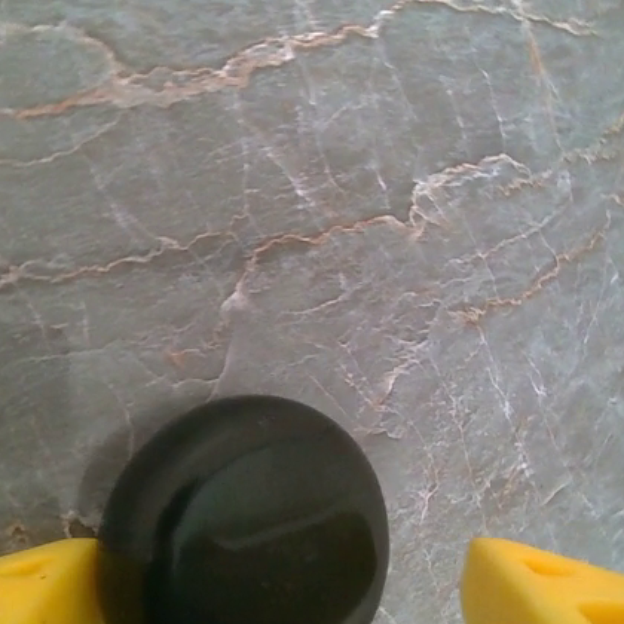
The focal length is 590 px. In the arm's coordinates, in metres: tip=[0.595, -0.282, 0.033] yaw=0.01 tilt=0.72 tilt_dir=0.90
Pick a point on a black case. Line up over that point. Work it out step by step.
Black case: at (242, 548)
Where the gripper would land: (279, 565)
Offset right in the picture ≈ -0.010 m
Offset up in the picture ≈ 0.006 m
Picture right, in the arm's axes = (cos(yaw), sin(yaw)) = (cos(0.01), sin(0.01)) = (1.000, 0.010)
Picture up, in the arm's axes = (-sin(yaw), cos(yaw)) = (-0.010, 1.000)
Move = offset right * picture right + offset up * picture up = -0.010 * (1.000, 0.010) + 0.006 * (-0.010, 1.000) = (-0.010, 0.006) m
Target = tip + move = (0.595, -0.282) + (-0.010, 0.006) = (0.585, -0.276) m
Length of the move = sqrt((-0.010)^2 + 0.006^2) = 0.012 m
Lined up before the move (within 0.02 m)? 0.012 < 0.02, so yes
